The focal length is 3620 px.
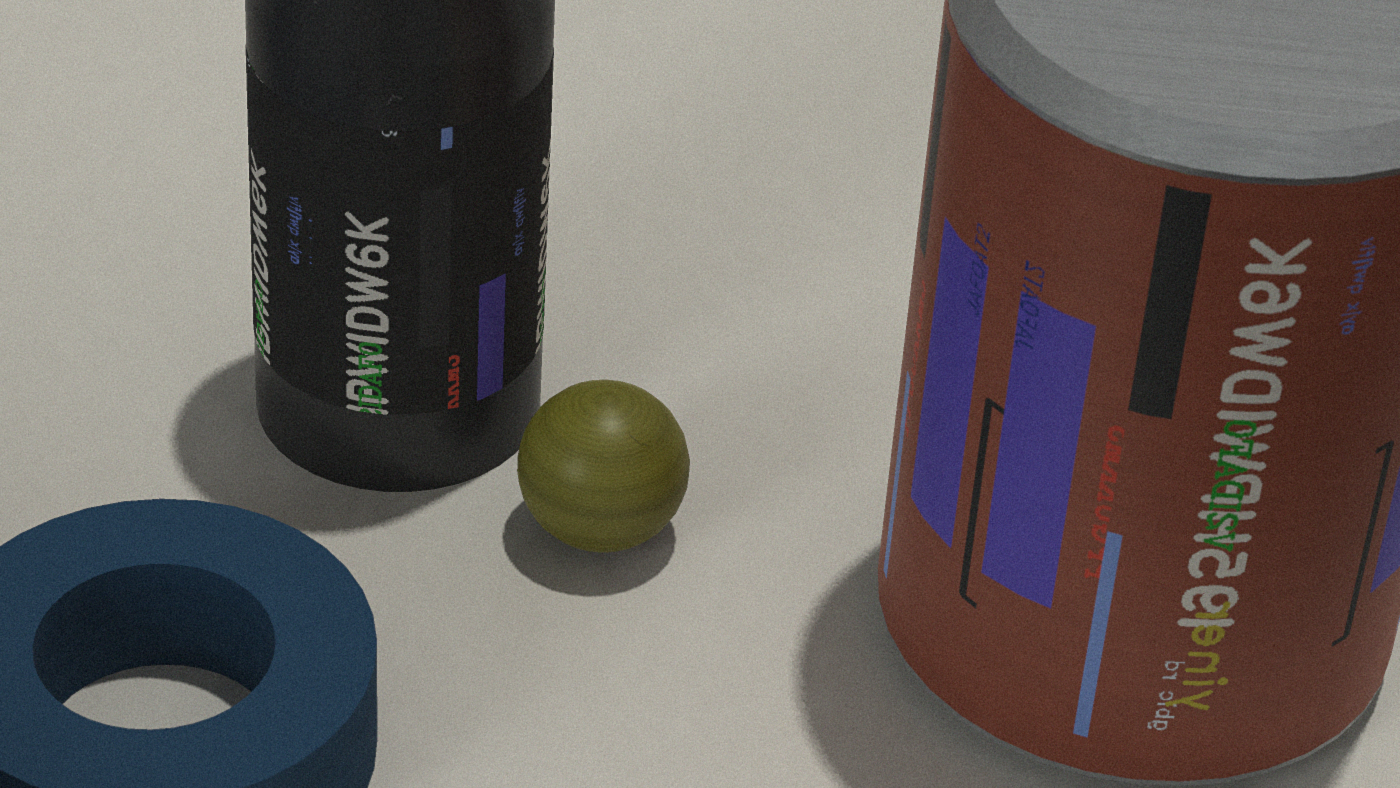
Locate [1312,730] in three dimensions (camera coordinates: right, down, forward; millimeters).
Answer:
(84, 46, 495)

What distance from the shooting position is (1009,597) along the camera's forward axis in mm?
482

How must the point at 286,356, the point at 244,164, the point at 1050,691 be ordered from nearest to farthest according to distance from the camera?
the point at 1050,691 < the point at 286,356 < the point at 244,164

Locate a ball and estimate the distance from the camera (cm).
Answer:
[603, 465], 51.3 cm

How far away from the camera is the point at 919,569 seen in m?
0.496

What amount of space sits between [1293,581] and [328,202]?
143 millimetres

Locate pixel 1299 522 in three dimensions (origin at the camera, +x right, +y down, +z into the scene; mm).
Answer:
(77, 17, 466)

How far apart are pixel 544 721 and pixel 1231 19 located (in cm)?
13.8

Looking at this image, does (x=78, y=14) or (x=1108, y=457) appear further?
(x=78, y=14)

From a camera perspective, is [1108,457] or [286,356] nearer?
[1108,457]

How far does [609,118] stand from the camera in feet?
2.017

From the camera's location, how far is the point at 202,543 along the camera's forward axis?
0.498m

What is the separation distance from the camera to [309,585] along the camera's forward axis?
0.492 meters

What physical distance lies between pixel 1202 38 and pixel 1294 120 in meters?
0.019

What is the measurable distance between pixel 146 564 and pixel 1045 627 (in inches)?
4.81

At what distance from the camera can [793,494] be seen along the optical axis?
54.2 cm

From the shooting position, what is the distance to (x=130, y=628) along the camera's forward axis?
0.500 metres

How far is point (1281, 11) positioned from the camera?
449 millimetres
